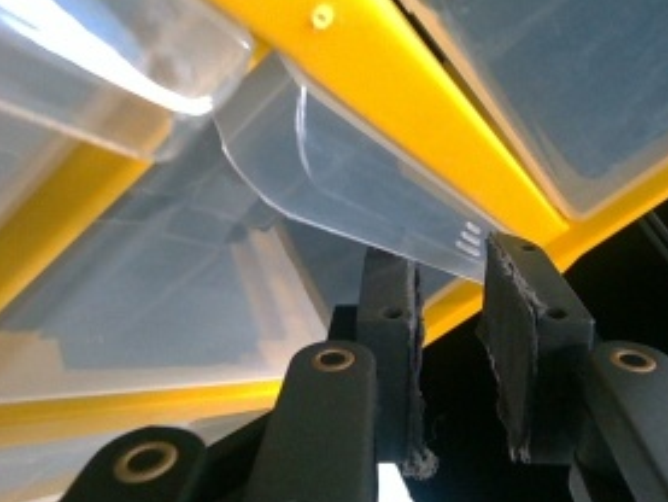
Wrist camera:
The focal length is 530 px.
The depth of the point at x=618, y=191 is 14.3 centimeters.
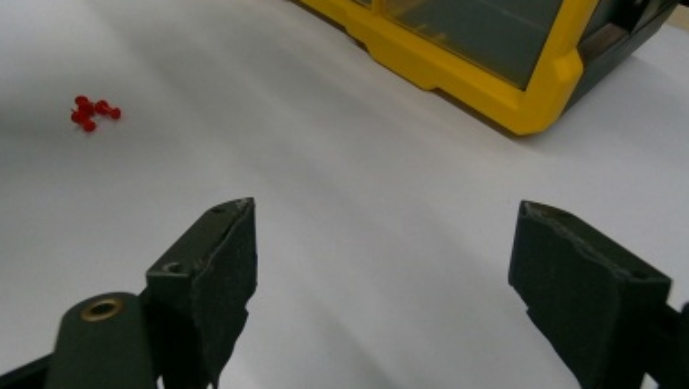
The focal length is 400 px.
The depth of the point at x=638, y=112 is 24.4 centimeters.
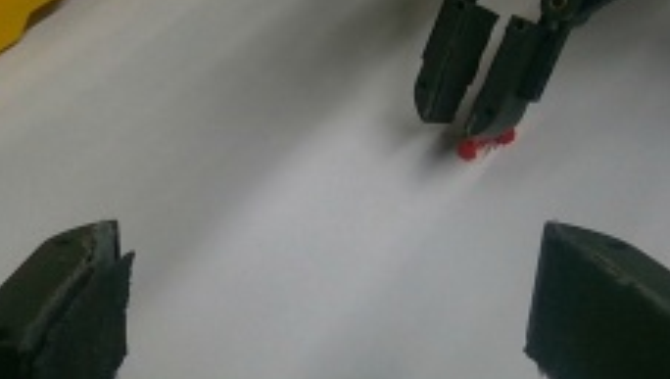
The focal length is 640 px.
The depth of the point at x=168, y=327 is 18.4 centimeters.
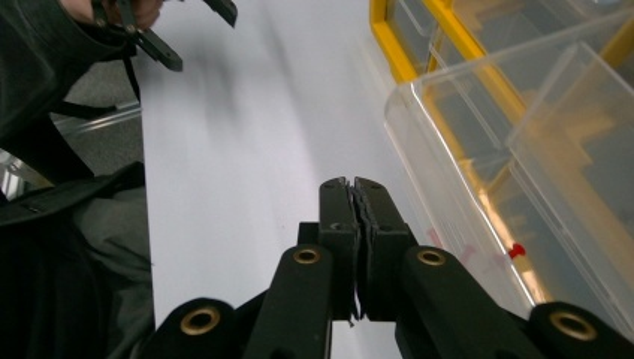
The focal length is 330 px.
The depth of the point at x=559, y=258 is 21.2 centimeters.
